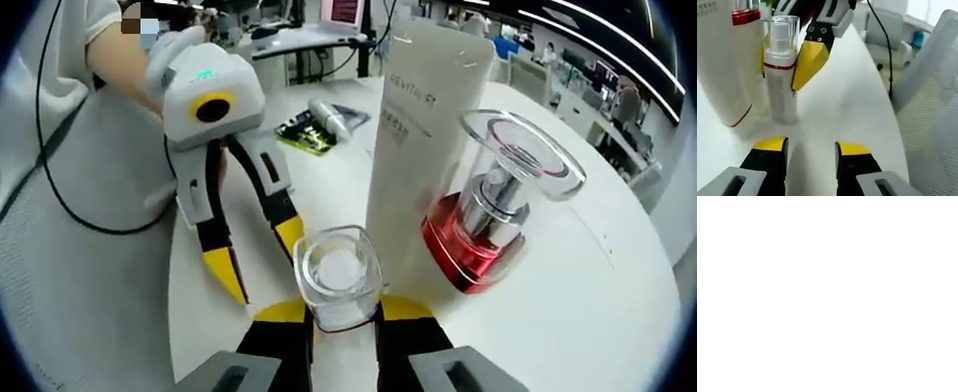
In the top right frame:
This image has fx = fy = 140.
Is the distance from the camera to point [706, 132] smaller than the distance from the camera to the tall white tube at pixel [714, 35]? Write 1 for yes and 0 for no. 0
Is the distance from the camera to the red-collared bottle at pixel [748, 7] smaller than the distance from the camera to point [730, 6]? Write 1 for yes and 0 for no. 0
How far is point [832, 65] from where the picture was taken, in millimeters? 296 mm
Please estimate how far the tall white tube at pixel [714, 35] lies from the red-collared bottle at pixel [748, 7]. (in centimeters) 5 cm
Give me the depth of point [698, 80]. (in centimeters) 7 cm
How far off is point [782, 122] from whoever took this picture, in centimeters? 16 cm
